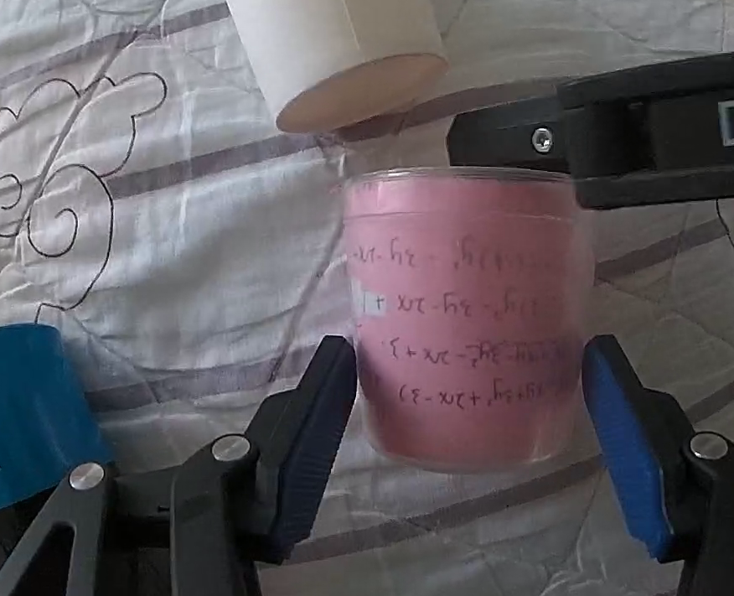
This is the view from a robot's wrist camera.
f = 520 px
* **the point at [126, 297] depth estimate:** 15.4cm
* **the point at [483, 577] distance from viewpoint:** 14.8cm
* **closer one (the point at [720, 166], the point at [569, 580]):** the point at [720, 166]
